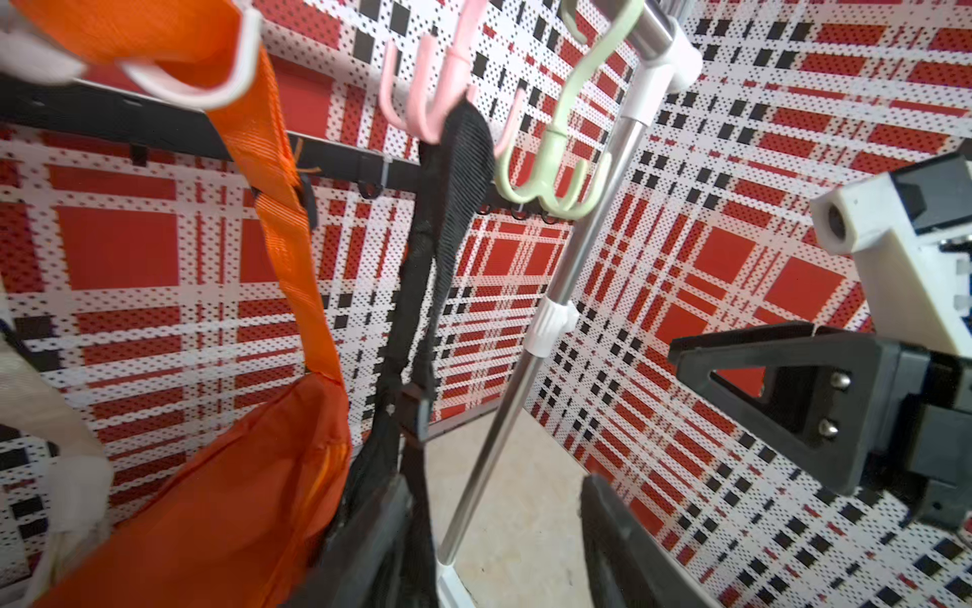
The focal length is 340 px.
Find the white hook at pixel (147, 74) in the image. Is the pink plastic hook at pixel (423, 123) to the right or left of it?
right
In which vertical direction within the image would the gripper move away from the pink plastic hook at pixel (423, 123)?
down
